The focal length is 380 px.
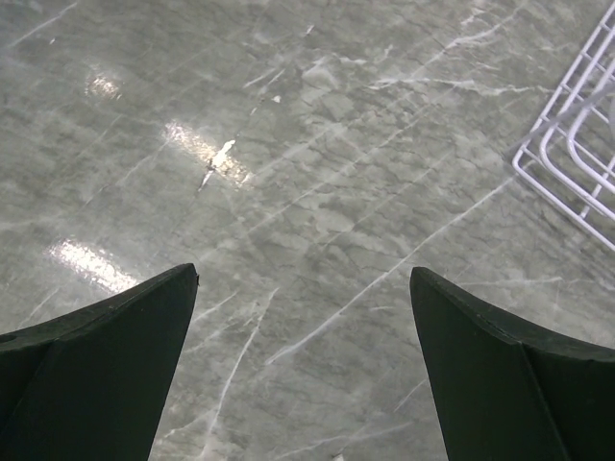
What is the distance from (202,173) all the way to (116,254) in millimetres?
72

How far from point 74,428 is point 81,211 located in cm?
18.6

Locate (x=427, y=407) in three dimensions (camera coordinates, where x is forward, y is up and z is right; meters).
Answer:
(0.259, -0.124, 0.077)

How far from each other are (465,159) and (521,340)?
0.22m

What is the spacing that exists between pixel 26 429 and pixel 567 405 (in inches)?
3.59

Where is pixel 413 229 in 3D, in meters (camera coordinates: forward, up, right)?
(0.264, 0.000, 0.069)

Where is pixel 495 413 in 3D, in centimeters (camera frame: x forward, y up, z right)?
(8.0, -3.9, 3.8)

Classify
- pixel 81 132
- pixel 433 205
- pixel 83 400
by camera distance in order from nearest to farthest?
pixel 83 400 < pixel 81 132 < pixel 433 205

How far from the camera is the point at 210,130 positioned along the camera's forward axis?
0.24 meters

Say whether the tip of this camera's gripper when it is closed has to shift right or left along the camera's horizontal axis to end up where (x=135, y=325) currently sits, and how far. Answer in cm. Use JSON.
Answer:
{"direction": "left", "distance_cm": 4.4}

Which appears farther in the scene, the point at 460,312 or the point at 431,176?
the point at 431,176

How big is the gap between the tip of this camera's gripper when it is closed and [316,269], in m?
0.10

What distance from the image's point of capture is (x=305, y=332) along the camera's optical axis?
24.8cm

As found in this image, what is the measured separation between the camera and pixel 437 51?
27.5cm

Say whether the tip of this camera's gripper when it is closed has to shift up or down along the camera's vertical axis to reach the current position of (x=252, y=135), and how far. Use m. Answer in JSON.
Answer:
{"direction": "up", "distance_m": 0.080}

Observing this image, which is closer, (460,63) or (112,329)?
(112,329)

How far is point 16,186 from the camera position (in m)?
0.23

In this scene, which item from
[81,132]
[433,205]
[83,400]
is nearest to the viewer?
[83,400]

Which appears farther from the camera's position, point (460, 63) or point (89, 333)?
point (460, 63)

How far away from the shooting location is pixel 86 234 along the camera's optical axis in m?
0.23

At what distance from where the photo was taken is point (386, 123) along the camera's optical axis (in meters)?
0.27

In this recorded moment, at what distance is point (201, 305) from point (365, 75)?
19.2 centimetres

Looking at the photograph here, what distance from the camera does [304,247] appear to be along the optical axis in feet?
0.82

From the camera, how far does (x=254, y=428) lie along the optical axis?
9.45 inches

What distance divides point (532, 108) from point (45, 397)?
329 millimetres

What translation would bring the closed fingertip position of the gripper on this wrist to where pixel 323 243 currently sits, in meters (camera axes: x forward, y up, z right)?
(0.104, 0.008, 0.011)

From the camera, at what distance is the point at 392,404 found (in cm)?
25.5
